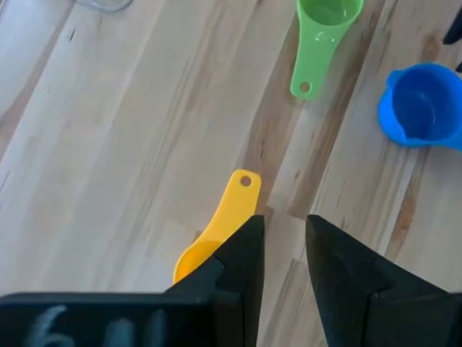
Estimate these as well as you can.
Input: In the camera image, which way should you not move to go from the yellow measuring cup at column 235, row 210 toward the blue measuring cup at column 429, row 116, right or left?
Output: left
Input: If a zoomed-in crop is centered on the yellow measuring cup at column 235, row 210 and I want it on the blue measuring cup at column 429, row 116 instead, which way do I slide the crop, left or right?
Output: right
Input: Cropping away the lower part of the picture bit by bit, which of the blue measuring cup at column 429, row 116 or the yellow measuring cup at column 235, row 210 is the last to remain?
Output: the blue measuring cup
